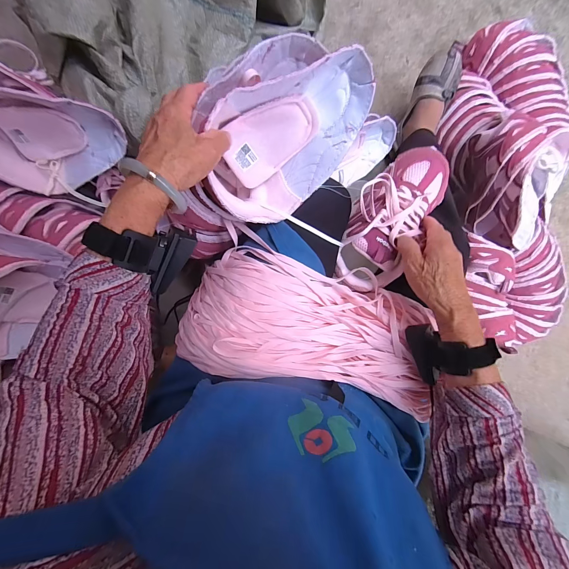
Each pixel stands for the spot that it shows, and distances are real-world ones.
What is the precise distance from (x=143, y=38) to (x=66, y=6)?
0.097 meters

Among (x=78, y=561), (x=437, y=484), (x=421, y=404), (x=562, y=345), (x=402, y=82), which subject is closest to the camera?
(x=78, y=561)

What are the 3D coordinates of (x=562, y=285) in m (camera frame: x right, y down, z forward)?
(0.658, 0.002, 0.684)

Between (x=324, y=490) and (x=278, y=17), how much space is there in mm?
792

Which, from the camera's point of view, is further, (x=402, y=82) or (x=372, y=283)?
(x=402, y=82)

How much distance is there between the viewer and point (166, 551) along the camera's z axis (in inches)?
6.03

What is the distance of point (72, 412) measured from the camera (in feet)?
0.718

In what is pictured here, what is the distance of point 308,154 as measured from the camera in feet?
1.207

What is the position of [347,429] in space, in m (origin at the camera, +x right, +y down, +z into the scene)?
(0.061, 0.140, 0.279)

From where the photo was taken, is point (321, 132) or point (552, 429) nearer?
point (321, 132)

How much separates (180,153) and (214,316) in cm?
19.4

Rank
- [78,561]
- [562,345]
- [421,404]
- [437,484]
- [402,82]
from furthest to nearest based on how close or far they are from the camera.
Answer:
[562,345], [402,82], [421,404], [437,484], [78,561]

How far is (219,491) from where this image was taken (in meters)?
0.189

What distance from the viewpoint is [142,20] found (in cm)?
44.6

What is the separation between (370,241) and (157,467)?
0.341 m

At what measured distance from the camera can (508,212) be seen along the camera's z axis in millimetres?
576

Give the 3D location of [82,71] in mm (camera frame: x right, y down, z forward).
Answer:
(-293, -310, 420)

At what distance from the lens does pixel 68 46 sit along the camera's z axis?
42.3cm

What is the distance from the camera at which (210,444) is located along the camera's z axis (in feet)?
0.708

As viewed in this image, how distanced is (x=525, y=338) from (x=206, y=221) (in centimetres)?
77.2

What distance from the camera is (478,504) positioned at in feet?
0.872

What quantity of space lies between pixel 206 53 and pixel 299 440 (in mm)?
607

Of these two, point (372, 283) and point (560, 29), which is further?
point (560, 29)
